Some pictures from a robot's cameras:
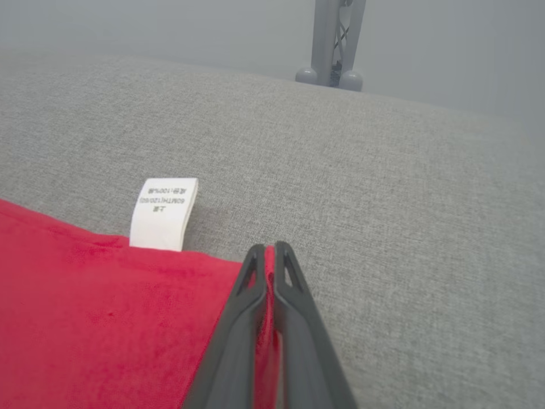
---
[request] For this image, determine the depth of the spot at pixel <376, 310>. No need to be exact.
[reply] 0.11 m
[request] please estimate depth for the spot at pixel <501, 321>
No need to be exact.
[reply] 0.11 m
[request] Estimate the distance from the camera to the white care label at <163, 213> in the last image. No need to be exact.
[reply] 0.11 m
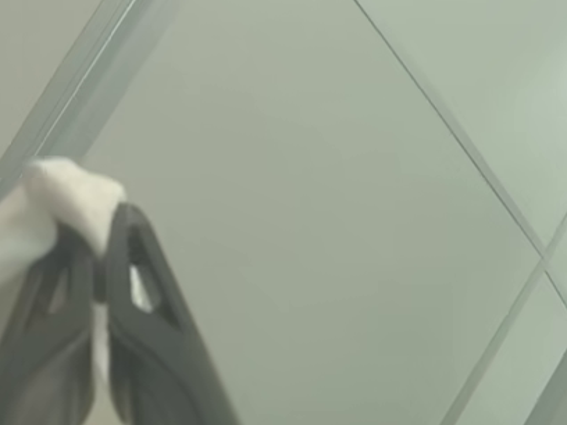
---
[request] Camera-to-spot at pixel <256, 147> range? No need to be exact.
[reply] 0.70 m
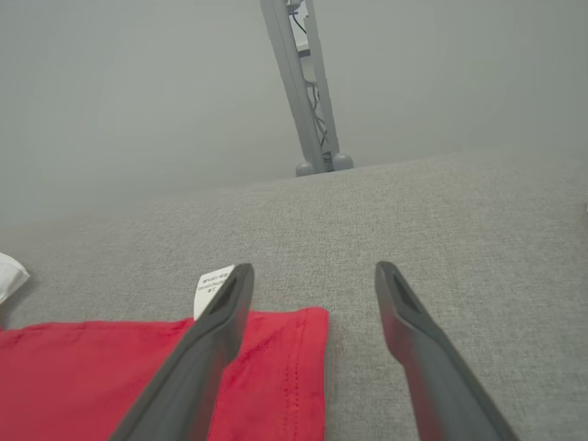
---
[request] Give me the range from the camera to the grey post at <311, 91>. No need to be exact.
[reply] 0.54 m
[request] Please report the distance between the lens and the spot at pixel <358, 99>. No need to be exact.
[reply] 0.53 m
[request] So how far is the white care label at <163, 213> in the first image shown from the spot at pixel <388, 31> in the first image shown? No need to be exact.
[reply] 0.46 m
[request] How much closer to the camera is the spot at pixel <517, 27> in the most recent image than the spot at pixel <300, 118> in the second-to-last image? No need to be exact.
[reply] 0.30 m
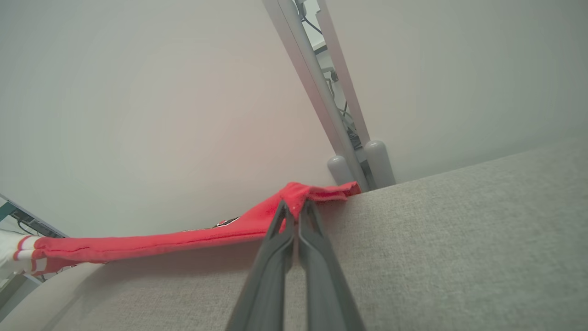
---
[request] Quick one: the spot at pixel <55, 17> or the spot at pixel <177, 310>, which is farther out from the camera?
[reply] the spot at pixel <55, 17>
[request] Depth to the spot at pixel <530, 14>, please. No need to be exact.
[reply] 0.25 m
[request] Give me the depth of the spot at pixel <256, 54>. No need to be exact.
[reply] 0.34 m
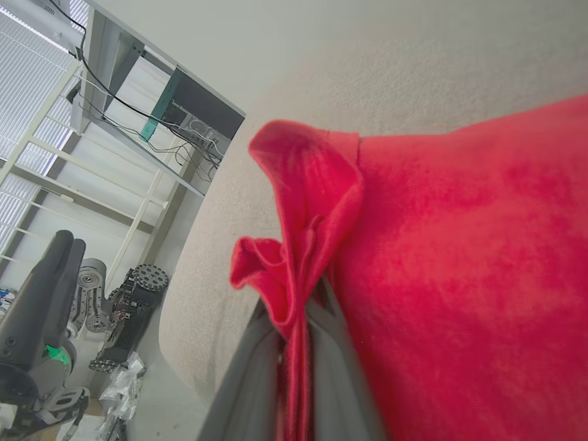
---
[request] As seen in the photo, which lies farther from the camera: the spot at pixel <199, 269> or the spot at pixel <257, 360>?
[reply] the spot at pixel <199, 269>
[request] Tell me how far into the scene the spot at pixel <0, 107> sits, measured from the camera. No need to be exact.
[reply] 1.58 m
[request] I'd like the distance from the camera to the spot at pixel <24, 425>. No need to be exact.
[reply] 0.15 m
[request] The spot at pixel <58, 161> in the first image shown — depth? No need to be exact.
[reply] 0.16 m
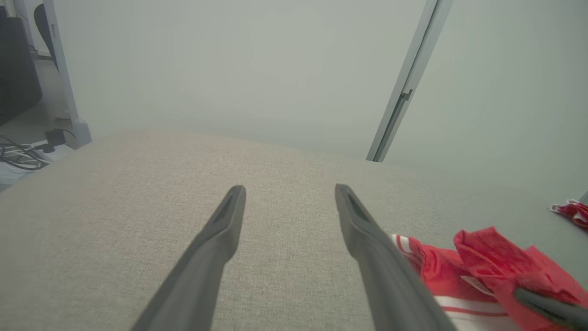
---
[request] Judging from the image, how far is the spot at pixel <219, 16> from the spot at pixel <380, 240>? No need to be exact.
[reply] 0.70 m
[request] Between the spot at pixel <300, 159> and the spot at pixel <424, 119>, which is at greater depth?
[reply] the spot at pixel <424, 119>
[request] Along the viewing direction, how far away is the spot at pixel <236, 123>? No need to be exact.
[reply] 0.72 m
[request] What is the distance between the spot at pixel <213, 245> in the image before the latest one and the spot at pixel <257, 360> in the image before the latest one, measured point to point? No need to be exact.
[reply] 0.36 m
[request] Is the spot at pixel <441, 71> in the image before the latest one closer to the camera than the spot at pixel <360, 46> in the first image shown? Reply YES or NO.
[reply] YES
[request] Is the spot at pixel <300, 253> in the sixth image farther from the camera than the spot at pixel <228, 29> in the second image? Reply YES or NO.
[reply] NO
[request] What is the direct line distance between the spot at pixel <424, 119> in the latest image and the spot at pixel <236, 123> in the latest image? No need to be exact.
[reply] 0.63 m
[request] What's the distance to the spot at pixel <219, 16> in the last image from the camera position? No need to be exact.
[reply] 0.57 m
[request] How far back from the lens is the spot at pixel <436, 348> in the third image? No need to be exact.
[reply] 0.07 m
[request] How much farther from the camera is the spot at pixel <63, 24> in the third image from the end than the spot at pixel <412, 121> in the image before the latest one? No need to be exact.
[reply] 0.17 m
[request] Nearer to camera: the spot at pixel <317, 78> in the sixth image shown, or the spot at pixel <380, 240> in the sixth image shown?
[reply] the spot at pixel <380, 240> in the sixth image shown
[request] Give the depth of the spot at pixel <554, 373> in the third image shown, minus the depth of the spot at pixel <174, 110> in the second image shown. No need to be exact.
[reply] -0.49 m
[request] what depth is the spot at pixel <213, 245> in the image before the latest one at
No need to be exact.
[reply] 0.41 m
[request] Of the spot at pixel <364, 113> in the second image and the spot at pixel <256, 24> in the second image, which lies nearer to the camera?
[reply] the spot at pixel <256, 24> in the second image
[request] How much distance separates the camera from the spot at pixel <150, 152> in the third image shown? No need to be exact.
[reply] 0.65 m
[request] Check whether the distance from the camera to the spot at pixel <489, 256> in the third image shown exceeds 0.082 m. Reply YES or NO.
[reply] YES
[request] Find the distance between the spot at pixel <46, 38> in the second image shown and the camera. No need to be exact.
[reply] 0.51 m
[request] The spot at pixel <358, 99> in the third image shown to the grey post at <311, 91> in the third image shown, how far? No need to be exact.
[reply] 0.08 m
